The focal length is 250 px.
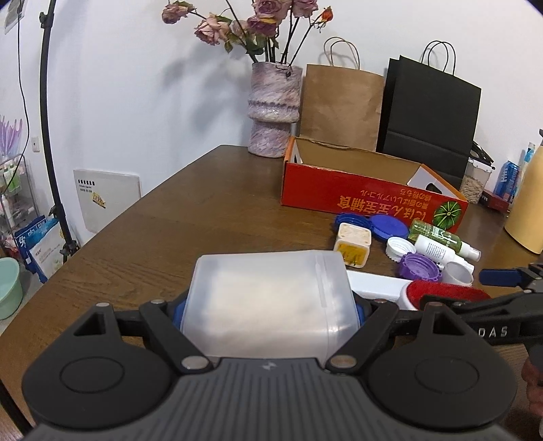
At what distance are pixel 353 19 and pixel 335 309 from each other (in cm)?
74.4

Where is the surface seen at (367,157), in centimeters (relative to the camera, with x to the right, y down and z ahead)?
(22.8, -16.4, 55.1)

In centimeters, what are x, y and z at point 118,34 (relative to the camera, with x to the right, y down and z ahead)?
(-54.5, -69.2, 58.4)

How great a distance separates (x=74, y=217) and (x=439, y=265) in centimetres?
148.9

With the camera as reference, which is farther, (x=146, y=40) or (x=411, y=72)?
(x=146, y=40)

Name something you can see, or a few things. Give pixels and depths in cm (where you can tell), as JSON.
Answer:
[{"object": "brown paper bag", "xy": [339, 105], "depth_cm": 57.4}, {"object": "black paper bag", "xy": [431, 115], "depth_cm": 49.2}, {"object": "yellow thermos", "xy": [526, 221]}, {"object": "brown table", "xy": [176, 217], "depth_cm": 33.6}, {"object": "translucent white plastic box", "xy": [267, 292], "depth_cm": 11.4}]

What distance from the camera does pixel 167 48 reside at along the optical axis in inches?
24.03

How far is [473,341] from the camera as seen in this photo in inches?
2.14

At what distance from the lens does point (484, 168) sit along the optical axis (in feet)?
1.648

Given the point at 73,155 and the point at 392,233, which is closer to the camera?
the point at 392,233

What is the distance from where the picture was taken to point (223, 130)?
728 millimetres

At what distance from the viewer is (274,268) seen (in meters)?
0.128

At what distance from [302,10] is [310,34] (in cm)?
18.8

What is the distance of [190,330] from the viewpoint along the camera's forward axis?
0.099 metres

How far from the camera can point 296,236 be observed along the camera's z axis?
0.328m

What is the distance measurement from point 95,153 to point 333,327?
3.668ft

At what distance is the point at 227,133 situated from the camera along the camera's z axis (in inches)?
28.76

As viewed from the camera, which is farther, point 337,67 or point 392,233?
point 337,67
